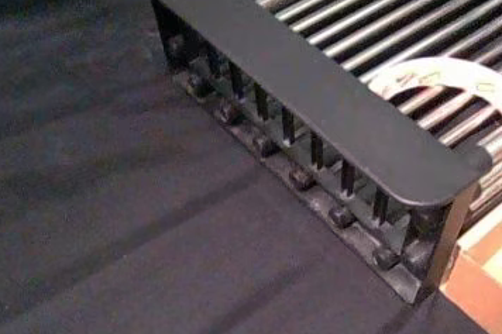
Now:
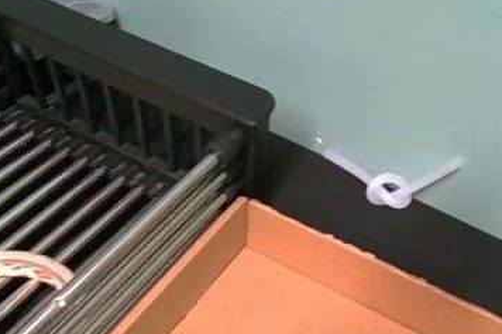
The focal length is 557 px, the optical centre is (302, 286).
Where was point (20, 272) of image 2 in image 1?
[459, 82]
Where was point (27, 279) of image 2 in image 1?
[461, 91]
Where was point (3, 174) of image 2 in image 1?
out of view
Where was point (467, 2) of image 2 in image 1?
out of view
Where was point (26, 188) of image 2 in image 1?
[450, 13]
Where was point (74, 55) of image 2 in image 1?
out of view
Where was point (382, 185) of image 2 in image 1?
out of view
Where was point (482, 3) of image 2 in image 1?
out of view
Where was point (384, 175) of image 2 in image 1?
out of view
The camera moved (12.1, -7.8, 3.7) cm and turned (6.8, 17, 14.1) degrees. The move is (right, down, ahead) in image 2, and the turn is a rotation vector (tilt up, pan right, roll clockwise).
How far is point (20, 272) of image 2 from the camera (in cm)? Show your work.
In image 1: (459, 82)
Lens distortion: small
Corrected for the turn = (459, 82) rotated by (-6.8, -17, -14.1) degrees = (246, 148)
Shift in x = 246 - 20 = 226 px
Pixels from centre = 246 - 302 = -56 px
Depth = (focal length * move right - pixels from centre * move ahead) / shift = (557 * 12.1 - (-56) * 3.7) / 226 = (6739.7 - (-207.2)) / 226 = 6946.9 / 226 = 30.7 cm
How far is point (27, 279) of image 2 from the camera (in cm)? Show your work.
In image 1: (461, 91)
Lens distortion: small
Corrected for the turn = (461, 91) rotated by (-6.8, -17, -14.1) degrees = (250, 156)
Shift in x = 250 - 27 = 223 px
Pixels from centre = 250 - 302 = -52 px
Depth = (focal length * move right - pixels from centre * move ahead) / shift = (557 * 12.1 - (-52) * 3.7) / 223 = (6739.7 - (-192.4)) / 223 = 6932.1 / 223 = 31.1 cm
